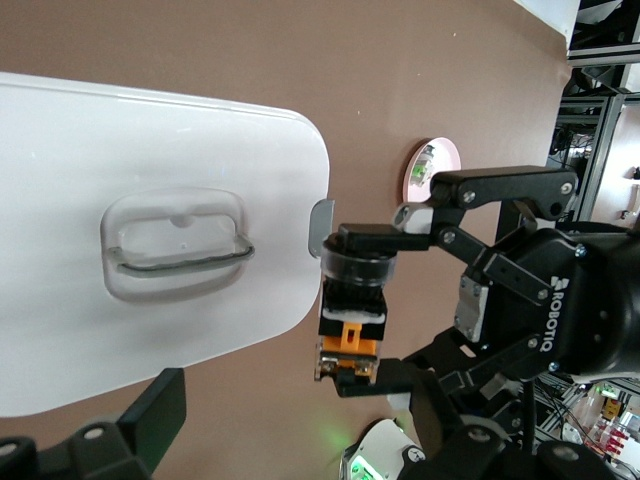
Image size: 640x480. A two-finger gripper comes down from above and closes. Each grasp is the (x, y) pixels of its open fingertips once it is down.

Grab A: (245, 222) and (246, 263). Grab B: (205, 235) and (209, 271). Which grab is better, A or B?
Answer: B

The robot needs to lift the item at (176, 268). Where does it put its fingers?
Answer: [[183, 234], [187, 278]]

